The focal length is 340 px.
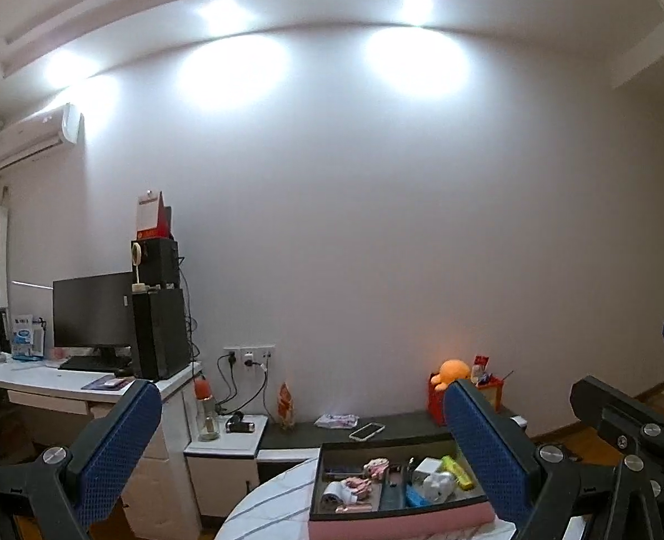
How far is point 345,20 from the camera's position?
1.65 metres

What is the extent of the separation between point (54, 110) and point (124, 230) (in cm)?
98.8

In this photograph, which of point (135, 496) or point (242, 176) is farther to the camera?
point (242, 176)

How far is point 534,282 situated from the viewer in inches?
64.80

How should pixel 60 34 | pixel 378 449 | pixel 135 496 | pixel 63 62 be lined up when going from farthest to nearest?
1. pixel 63 62
2. pixel 60 34
3. pixel 135 496
4. pixel 378 449

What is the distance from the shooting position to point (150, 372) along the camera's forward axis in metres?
1.20

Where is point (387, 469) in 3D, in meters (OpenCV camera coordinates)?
(0.106, 0.353, 0.533)

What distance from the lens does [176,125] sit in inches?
62.69

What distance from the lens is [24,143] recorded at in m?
1.39

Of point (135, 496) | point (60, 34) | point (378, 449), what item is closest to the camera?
point (378, 449)

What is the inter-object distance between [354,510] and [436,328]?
1289 millimetres

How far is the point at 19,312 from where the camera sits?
1.50 metres

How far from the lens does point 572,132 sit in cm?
171.1

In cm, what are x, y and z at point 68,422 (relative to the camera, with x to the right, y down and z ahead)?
(-161.5, 94.7, 149.5)

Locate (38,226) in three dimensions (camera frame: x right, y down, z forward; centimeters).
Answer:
(-180.2, -29.7, 153.5)

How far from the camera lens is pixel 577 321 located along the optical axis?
1654 millimetres

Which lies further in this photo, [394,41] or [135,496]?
[394,41]

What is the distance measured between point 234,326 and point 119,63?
183.4 centimetres

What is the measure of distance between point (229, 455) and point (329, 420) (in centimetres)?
52.3

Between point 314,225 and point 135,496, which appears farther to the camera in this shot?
point 314,225

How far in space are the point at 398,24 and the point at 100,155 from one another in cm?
194.7

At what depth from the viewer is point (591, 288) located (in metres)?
1.67

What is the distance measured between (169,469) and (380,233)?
136.5cm
